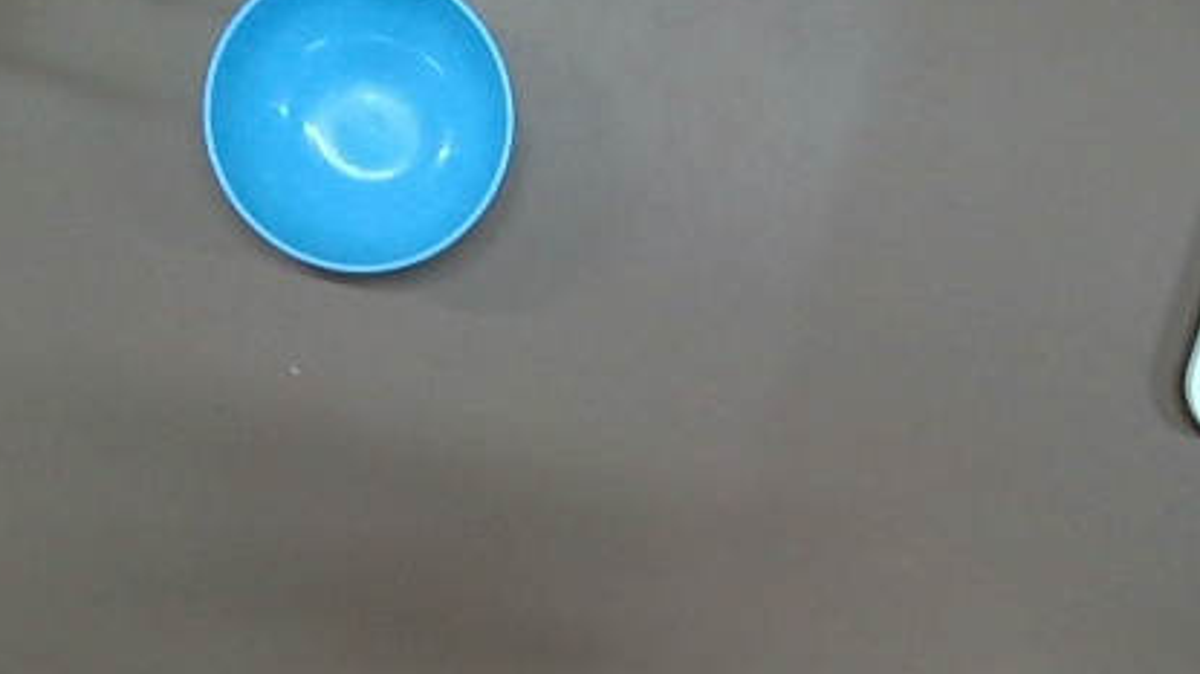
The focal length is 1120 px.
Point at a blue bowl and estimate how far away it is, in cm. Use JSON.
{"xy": [362, 114], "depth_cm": 52.2}
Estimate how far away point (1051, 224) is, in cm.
56.1
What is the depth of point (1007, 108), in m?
0.552
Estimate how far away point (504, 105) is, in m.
0.495
